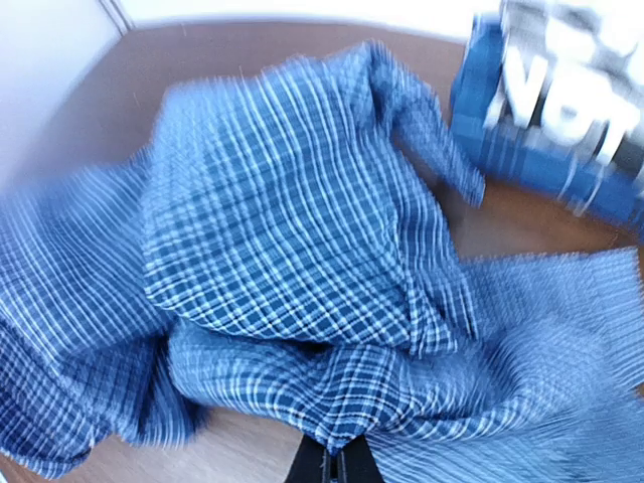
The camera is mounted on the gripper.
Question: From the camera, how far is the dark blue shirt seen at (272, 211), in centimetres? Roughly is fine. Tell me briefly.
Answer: The dark blue shirt seen at (272, 211) appears at a camera distance of 16 centimetres.

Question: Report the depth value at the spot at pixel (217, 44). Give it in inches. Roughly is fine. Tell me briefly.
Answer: Seen from the camera, the spot at pixel (217, 44) lies at a depth of 16 inches.

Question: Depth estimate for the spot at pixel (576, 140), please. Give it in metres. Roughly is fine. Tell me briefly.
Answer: Relative to the camera, the spot at pixel (576, 140) sits at a depth of 0.17 metres.

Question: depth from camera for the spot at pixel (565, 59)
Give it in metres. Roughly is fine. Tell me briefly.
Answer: The distance from the camera to the spot at pixel (565, 59) is 0.18 metres.

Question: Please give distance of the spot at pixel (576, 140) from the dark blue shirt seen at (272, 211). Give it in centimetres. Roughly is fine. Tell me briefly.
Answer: The spot at pixel (576, 140) and the dark blue shirt seen at (272, 211) are 19 centimetres apart.

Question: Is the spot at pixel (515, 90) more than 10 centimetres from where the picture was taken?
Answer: Yes.

